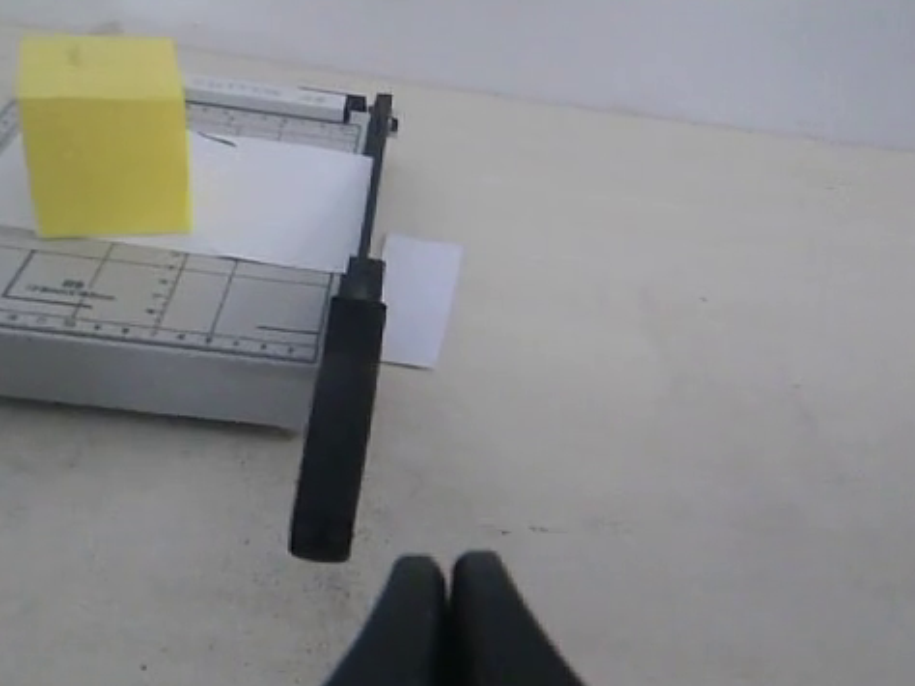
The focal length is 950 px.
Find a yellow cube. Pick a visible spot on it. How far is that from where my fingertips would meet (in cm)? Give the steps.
Where the fingertips would meet: at (448, 620), depth: about 12.0 cm
Yellow cube: at (101, 99), depth: about 35.9 cm
Ahead = object depth - fingertip depth = 35.9 - 12.0 = 23.9 cm
Right of the fingertips: about -13.1 cm
Down from the fingertips: about -13.2 cm
Distance = sqrt(ahead^2 + right^2 + down^2) = sqrt(23.9^2 + (-13.1)^2 + (-13.2)^2) = 30.3 cm
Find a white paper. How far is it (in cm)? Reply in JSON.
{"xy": [277, 203], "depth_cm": 43.2}
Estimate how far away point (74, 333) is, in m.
0.347
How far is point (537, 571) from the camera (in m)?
0.338
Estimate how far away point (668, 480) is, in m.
0.382
